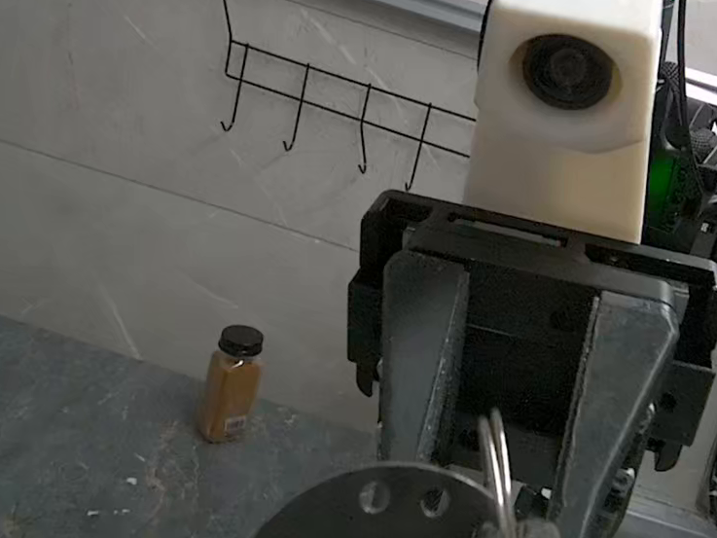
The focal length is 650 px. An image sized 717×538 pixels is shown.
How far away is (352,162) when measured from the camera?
31.85 inches

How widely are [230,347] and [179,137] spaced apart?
0.911 feet

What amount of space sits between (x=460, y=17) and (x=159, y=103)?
1.266ft

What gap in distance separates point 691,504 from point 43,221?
2.893 ft

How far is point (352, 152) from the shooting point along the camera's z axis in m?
0.805

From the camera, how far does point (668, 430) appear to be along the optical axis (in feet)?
0.587

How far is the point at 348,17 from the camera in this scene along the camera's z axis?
76.3 cm

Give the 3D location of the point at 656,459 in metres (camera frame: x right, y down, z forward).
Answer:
(0.090, 0.054, 0.188)

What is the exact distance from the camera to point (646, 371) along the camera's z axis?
0.462 feet

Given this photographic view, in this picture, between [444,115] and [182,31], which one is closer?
[444,115]

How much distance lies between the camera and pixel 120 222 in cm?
91.6

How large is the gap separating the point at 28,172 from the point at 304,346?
1.298 ft

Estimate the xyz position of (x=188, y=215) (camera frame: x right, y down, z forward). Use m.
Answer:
(-0.199, -0.068, 0.889)

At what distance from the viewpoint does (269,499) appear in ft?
2.264

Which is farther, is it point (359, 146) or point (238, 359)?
point (359, 146)

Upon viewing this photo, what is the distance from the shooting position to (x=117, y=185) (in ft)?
2.967

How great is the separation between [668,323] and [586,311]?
0.021 metres

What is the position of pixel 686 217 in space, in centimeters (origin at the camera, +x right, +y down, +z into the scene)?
(14.8, -2.1, 26.9)

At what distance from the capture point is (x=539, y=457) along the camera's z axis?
0.591 ft

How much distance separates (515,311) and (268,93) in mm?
697
